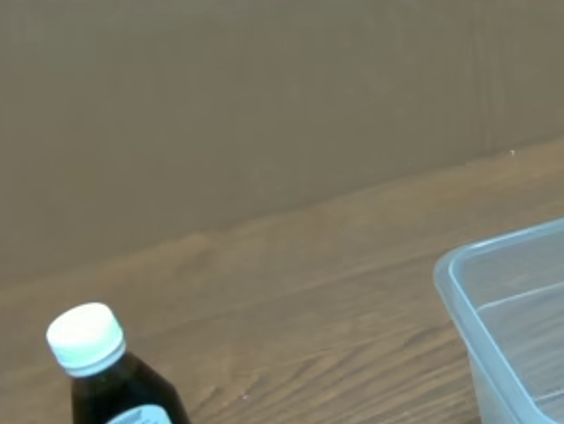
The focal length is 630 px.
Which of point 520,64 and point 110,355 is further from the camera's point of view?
point 520,64

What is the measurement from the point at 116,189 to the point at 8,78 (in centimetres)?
12.6

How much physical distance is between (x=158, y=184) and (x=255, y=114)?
111mm

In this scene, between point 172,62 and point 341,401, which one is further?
point 172,62

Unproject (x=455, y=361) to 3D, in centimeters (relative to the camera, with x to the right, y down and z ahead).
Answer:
(10.3, 8.8, 35.6)

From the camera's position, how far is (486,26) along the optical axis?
0.57 metres

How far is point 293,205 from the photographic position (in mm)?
623

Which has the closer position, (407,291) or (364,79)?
(407,291)

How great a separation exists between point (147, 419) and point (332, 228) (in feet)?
0.96

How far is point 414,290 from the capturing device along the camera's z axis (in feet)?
1.43

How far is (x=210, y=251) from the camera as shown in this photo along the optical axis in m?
0.58

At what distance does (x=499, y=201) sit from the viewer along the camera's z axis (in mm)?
516

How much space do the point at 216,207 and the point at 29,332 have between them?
0.649 ft

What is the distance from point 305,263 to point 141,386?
236 mm

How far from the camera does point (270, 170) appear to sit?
607 mm

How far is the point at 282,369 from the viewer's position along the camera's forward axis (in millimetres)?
394

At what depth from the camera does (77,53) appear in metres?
0.55

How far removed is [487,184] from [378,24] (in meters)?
0.17

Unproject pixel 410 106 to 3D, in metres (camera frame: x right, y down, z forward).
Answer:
(0.123, -0.099, 0.594)

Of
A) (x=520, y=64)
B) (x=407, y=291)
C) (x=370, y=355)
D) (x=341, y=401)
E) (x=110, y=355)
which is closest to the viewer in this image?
(x=110, y=355)

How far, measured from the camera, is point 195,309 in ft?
1.61

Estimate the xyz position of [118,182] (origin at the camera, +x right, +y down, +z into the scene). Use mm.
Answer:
(-149, -26, 599)

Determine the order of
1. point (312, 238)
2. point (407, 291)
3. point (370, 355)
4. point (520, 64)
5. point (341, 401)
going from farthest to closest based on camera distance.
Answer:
point (520, 64) → point (312, 238) → point (407, 291) → point (370, 355) → point (341, 401)
